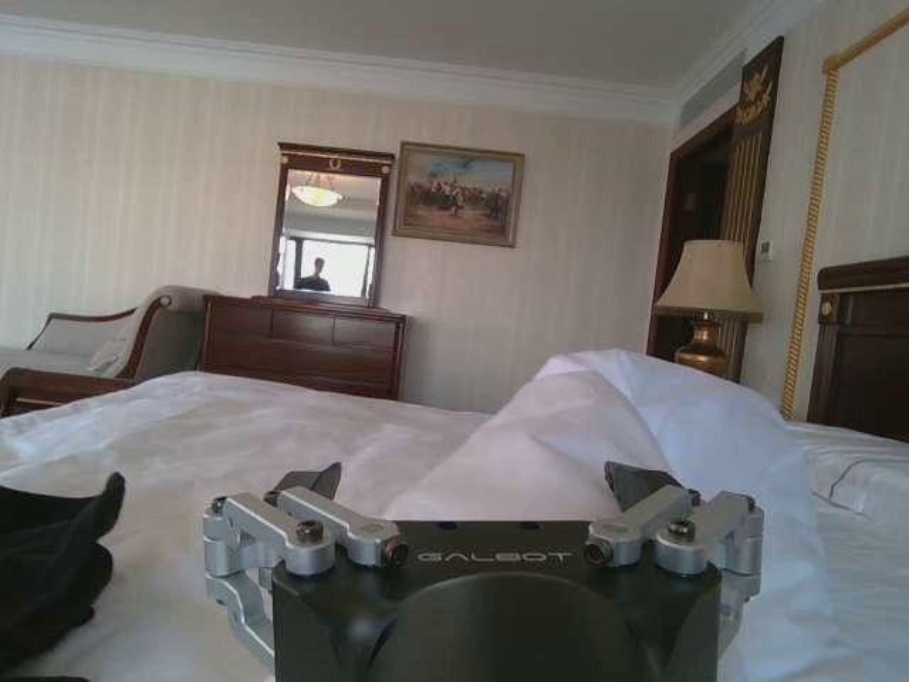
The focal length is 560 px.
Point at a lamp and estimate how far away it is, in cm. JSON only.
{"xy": [708, 287], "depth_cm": 222.5}
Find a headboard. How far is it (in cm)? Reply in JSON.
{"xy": [859, 382], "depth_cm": 168.2}
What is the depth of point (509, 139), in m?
3.571
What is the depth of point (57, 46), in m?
3.539
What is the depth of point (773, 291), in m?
2.253
